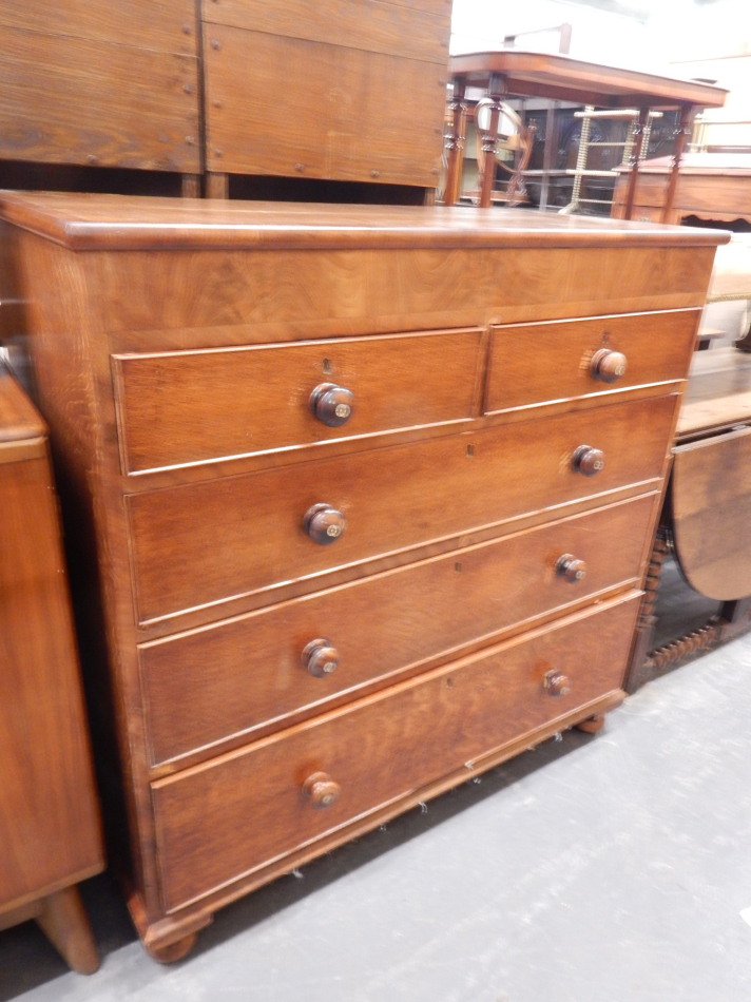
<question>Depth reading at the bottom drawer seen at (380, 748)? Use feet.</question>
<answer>6.2 ft.</answer>
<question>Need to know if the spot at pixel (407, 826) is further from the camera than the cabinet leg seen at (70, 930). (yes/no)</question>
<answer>Yes.</answer>
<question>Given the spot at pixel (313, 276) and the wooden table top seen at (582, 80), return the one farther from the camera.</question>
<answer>The wooden table top seen at (582, 80).</answer>
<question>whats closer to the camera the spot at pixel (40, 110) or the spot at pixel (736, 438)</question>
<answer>The spot at pixel (40, 110).</answer>
